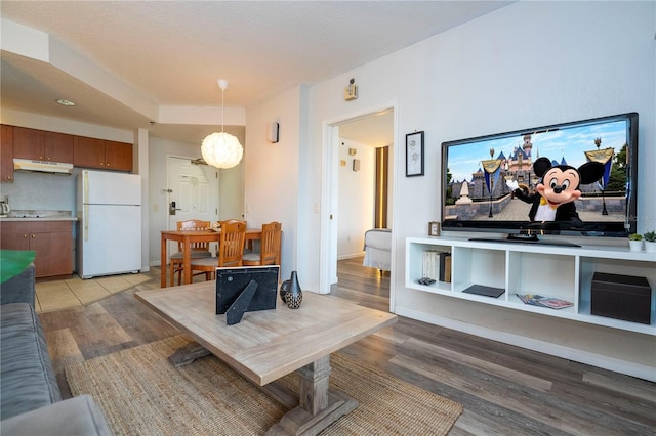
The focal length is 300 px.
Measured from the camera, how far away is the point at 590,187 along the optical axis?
183cm

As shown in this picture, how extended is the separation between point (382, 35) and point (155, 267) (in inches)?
197

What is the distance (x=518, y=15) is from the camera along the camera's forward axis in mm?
2189

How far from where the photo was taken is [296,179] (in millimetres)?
3736

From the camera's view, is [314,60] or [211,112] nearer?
[314,60]

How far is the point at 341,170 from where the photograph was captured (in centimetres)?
621

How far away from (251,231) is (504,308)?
2708 millimetres

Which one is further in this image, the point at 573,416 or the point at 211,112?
the point at 211,112

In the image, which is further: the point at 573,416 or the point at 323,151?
the point at 323,151

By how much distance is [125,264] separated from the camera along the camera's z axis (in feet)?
14.8

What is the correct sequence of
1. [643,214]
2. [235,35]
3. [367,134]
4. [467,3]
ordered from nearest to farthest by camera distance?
[643,214] → [467,3] → [235,35] → [367,134]

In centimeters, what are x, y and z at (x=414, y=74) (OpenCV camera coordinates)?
(80, -134, 277)

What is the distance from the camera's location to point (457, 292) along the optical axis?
2.20 metres

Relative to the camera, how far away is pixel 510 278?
2018 millimetres

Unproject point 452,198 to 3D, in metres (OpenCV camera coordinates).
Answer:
(1.01, -0.16, 2.43)

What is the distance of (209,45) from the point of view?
9.33 ft

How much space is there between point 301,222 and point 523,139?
8.07 ft

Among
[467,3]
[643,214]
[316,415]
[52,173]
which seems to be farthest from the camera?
[52,173]

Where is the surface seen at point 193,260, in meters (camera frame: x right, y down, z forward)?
(-1.44, 0.45, 3.19)

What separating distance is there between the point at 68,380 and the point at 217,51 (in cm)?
288

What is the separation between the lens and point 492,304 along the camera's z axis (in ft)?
7.27

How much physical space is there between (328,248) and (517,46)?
2.59 m

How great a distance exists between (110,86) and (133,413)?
3656 mm
